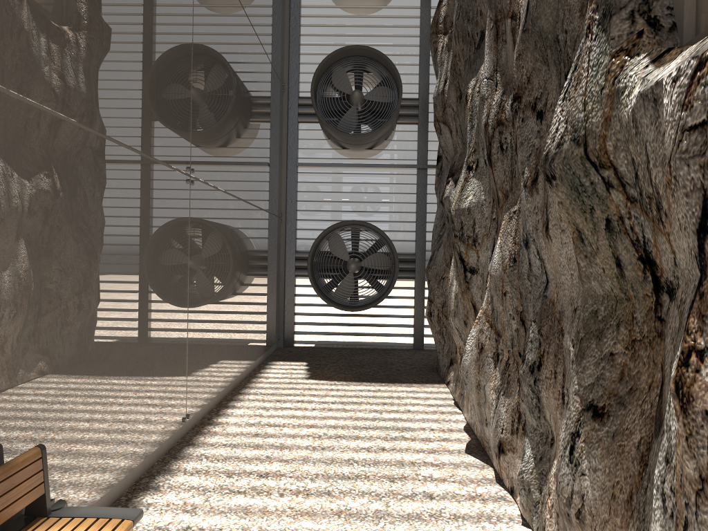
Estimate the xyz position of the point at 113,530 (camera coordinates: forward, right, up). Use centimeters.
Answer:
(294, -115, -127)

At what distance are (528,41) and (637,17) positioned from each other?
1628 millimetres

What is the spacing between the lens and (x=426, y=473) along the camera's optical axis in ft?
16.6

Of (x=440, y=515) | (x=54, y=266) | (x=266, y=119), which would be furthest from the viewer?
(x=266, y=119)

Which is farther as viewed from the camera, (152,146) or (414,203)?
(414,203)

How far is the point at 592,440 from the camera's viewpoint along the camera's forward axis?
2.90 metres

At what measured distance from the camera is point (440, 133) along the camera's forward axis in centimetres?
944

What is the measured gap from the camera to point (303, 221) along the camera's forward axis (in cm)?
1222

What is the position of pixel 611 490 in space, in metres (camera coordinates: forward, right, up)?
(2.70, 1.13, -0.99)

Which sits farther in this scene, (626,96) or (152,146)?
(152,146)

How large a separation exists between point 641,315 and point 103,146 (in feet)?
10.9

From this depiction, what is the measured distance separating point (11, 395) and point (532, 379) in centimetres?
310

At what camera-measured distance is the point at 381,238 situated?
11.8 meters

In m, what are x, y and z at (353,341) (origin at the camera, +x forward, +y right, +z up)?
(12.19, -0.01, -1.52)

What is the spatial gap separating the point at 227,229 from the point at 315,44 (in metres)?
5.98

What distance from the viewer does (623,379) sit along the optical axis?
2.81m

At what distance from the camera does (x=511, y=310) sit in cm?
483

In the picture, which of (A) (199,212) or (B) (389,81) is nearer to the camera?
(A) (199,212)

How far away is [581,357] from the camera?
3091mm

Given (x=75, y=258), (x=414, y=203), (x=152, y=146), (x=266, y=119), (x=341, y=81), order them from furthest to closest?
(x=414, y=203)
(x=341, y=81)
(x=266, y=119)
(x=152, y=146)
(x=75, y=258)

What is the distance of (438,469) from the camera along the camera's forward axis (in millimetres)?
5176

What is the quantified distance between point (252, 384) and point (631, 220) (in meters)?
6.71

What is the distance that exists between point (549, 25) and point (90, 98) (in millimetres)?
2881
